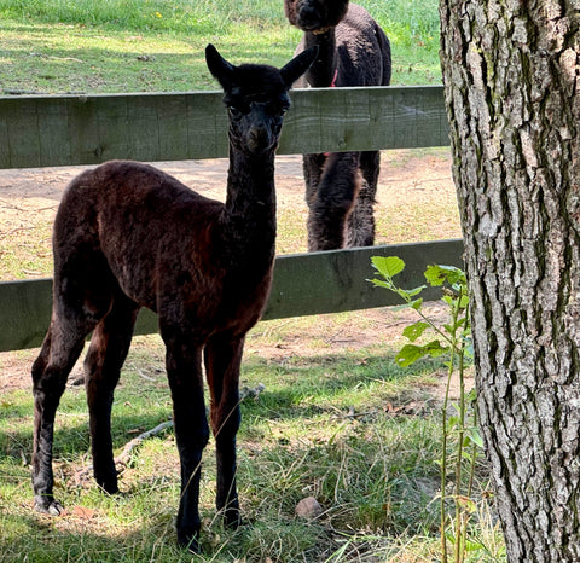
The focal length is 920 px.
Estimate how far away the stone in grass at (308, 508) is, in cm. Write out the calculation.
Endpoints: (296, 515), (319, 502)
Physical span ≈ 10.8 cm
Apparent span = √((319 - 296)² + (515 - 502)²) = 26 px
Distance from the camera = focal length × physical span / apparent span = 920 × 10.8 / 26 = 382.2 cm
